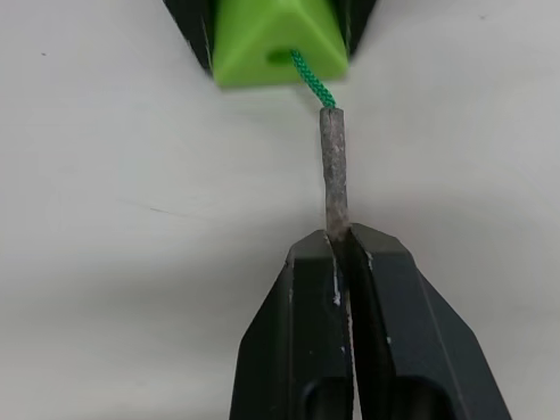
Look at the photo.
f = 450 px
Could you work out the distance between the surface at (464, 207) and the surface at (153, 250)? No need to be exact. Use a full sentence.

The distance of the surface at (464, 207) from the surface at (153, 250) is about 7 cm.

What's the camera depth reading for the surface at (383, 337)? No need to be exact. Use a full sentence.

From the look of it, the surface at (383, 337) is 6 cm from the camera.

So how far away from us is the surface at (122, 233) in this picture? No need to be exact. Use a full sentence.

From where the picture was taken, the surface at (122, 233) is about 10 cm away.

